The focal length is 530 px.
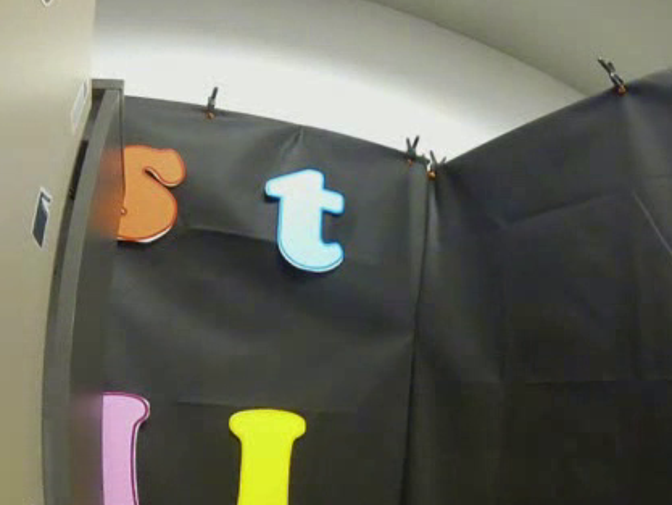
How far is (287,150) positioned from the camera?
1090 millimetres

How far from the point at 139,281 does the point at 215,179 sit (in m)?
0.273

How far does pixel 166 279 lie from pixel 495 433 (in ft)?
2.122

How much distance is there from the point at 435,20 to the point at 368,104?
77.6 cm

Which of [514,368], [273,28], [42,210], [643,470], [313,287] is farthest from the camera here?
[273,28]

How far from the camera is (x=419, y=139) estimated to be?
128.2cm

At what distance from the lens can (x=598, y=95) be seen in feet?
2.525

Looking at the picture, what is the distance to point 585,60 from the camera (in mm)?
1740

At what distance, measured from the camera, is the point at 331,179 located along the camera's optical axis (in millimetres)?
1108

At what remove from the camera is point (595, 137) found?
29.84 inches

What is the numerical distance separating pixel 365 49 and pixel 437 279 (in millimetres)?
863

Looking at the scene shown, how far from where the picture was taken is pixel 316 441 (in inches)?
35.29

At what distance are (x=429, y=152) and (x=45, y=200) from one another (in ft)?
3.582

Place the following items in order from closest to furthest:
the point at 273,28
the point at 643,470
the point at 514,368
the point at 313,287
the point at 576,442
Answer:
the point at 643,470 → the point at 576,442 → the point at 514,368 → the point at 313,287 → the point at 273,28

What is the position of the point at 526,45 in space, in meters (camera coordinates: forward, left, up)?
(1.758, -0.704, 0.949)

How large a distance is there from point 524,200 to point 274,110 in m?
0.603

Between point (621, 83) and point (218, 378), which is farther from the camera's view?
point (218, 378)

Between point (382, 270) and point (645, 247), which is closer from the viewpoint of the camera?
point (645, 247)

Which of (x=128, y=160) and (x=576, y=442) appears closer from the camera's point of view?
(x=576, y=442)

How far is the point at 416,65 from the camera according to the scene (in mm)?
1490

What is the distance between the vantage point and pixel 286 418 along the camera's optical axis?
890mm

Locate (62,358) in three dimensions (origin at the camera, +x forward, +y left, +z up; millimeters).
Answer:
(330, 200, -77)

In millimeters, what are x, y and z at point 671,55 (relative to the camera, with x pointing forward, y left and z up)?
(1548, -1238, 965)
